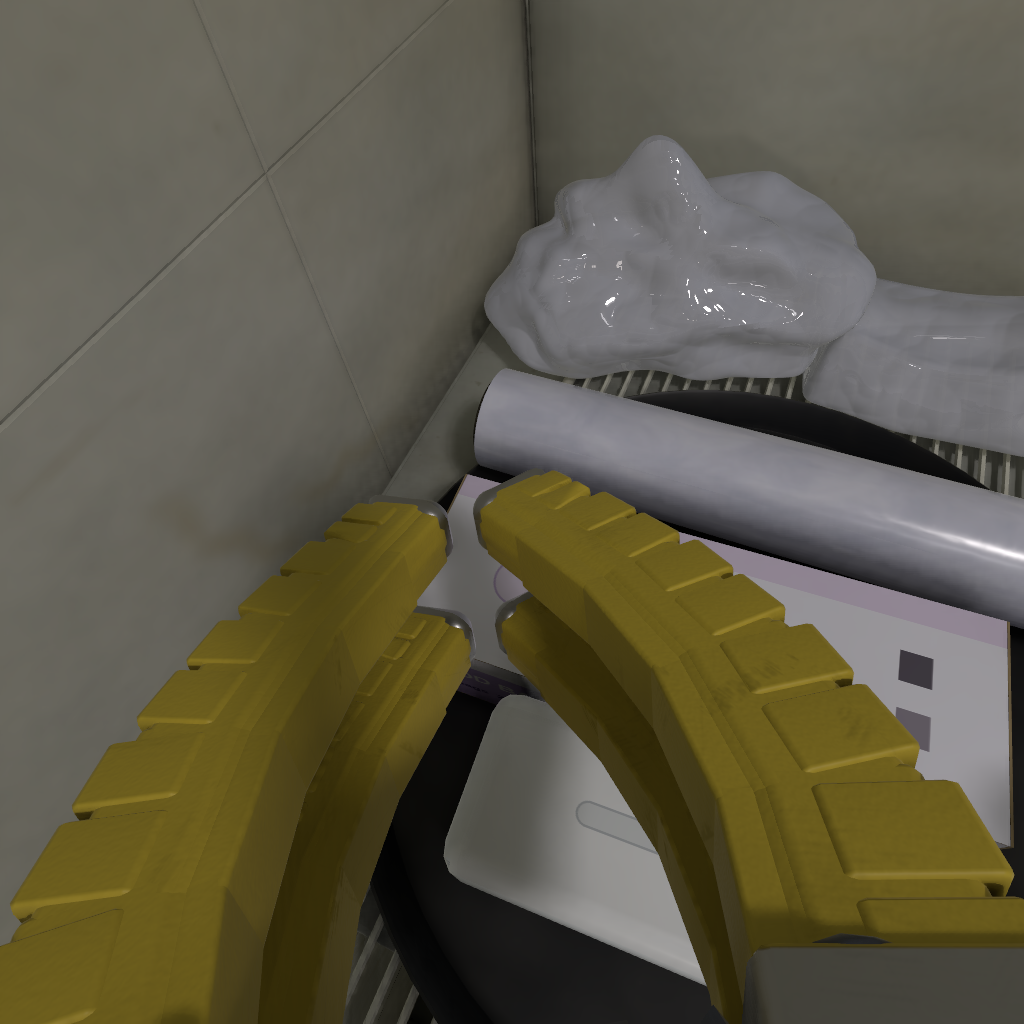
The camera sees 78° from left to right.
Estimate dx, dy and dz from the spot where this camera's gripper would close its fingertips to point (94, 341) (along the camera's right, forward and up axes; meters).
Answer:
(-0.114, 0.039, 0.065)

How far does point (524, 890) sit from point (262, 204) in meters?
0.244

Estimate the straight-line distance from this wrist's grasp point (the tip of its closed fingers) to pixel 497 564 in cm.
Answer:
10.1

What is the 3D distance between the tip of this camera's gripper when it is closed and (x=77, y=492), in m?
0.136

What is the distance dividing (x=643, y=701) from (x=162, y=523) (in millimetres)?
203

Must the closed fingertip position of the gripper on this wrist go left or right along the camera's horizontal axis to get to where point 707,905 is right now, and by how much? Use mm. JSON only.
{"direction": "right", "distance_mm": 35}

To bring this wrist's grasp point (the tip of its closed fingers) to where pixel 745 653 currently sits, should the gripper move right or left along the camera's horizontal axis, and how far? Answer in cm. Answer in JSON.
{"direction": "right", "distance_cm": 3.9}

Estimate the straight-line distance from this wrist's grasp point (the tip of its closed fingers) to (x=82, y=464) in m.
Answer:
0.135

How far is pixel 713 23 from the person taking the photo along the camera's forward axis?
0.326 m

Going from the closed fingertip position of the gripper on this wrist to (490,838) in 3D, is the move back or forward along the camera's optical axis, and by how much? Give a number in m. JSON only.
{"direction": "forward", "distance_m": 0.045}

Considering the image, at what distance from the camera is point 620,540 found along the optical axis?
10.8 centimetres

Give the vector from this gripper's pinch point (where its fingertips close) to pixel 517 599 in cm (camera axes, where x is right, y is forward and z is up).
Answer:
(1.0, 0.2, -0.6)

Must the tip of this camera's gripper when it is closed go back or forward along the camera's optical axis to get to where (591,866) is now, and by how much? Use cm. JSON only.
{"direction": "forward", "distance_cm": 3.9}

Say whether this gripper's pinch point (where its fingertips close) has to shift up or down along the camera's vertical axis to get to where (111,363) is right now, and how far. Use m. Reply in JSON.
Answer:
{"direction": "up", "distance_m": 0.060}

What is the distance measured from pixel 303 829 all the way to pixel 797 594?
18.9 centimetres

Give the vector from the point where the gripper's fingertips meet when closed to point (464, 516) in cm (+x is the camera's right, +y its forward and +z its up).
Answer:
(-1.1, 11.3, 1.3)

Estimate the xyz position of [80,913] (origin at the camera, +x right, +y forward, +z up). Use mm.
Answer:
(-44, 64, -41)

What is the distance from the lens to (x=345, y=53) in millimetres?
241

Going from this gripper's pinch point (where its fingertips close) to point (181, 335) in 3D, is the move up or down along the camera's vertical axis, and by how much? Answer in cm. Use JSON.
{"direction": "up", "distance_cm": 7.4}

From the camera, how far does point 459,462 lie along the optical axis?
36.3cm
